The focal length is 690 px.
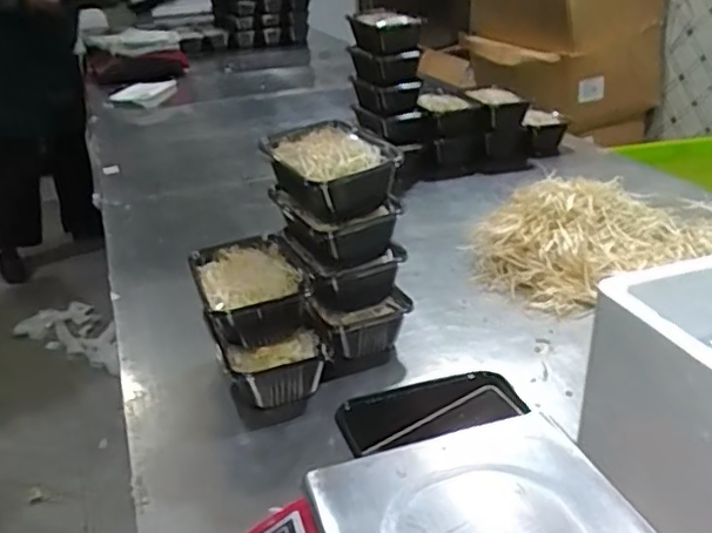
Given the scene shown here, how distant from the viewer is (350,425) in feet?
2.284

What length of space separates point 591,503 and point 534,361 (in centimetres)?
34.8

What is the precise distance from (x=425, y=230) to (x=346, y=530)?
0.823 m

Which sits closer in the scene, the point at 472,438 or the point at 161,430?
the point at 472,438

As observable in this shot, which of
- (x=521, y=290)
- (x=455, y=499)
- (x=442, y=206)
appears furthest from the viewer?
(x=442, y=206)

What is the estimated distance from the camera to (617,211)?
3.760 ft

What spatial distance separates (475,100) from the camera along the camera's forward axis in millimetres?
1465

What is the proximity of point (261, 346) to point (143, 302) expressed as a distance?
38.2 cm

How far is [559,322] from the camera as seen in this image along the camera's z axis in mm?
944

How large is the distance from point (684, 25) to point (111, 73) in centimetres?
208.6

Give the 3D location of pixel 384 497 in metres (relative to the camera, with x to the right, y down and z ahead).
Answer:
(0.022, 0.175, 0.526)

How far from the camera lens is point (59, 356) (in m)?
2.428

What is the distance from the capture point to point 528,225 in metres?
1.060

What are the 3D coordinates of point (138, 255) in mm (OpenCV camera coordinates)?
(-386, -20, 1227)

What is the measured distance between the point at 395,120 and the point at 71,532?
1.310 meters

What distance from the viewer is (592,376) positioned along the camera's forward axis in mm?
654

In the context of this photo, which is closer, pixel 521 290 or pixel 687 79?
pixel 521 290

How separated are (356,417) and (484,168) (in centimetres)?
91.2

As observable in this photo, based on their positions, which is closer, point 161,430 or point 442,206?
point 161,430

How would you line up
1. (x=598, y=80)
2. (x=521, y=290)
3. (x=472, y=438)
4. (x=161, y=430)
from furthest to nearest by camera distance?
(x=598, y=80), (x=521, y=290), (x=161, y=430), (x=472, y=438)

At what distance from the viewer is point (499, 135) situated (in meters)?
1.490

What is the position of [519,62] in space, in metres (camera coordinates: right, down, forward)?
(0.565, -0.703, 2.389)

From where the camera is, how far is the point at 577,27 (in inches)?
87.76
